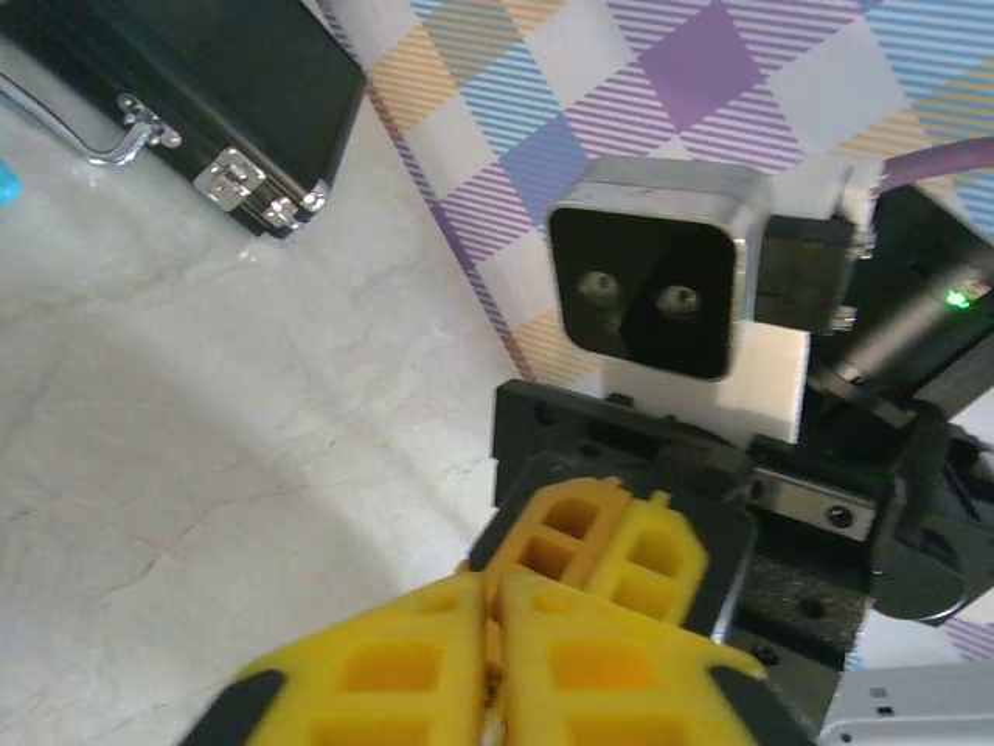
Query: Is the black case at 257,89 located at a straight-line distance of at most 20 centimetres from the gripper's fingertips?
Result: no
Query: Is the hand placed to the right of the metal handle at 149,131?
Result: yes
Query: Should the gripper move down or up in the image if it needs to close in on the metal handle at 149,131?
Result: up
